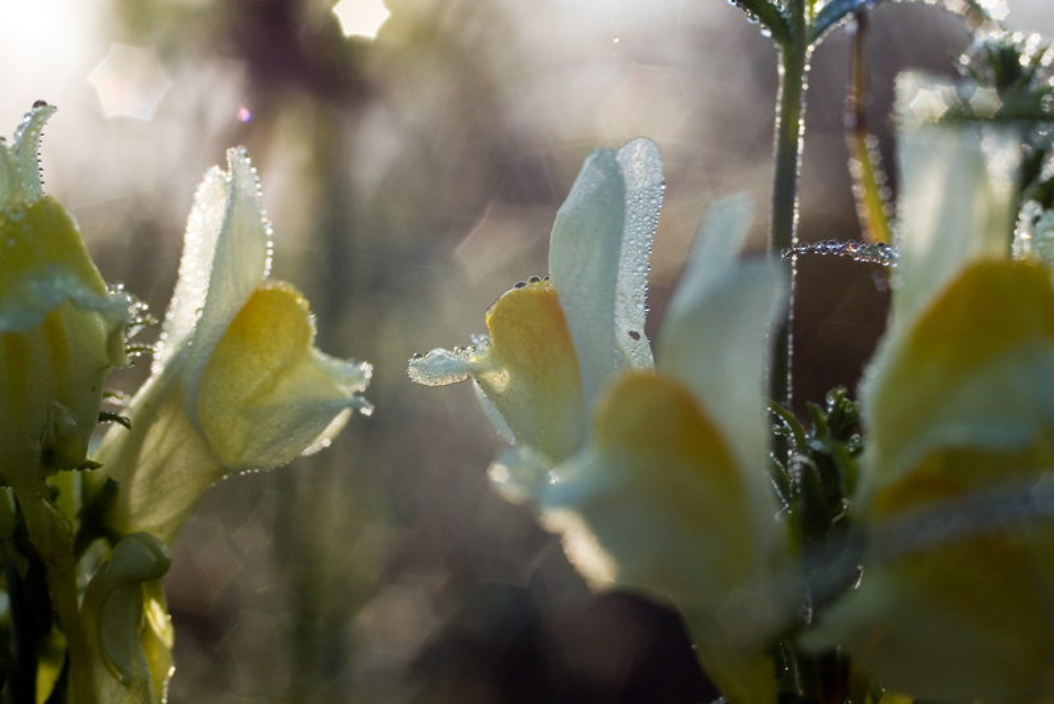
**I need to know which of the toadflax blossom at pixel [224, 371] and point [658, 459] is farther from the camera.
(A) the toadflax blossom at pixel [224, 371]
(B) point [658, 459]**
A

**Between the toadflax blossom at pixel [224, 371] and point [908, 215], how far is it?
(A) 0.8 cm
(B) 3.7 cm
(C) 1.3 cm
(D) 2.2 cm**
B

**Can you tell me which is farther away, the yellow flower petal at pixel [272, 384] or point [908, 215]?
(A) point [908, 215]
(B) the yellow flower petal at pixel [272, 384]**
B

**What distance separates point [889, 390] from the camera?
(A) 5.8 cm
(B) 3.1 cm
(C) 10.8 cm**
A

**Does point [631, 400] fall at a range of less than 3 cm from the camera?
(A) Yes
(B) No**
B

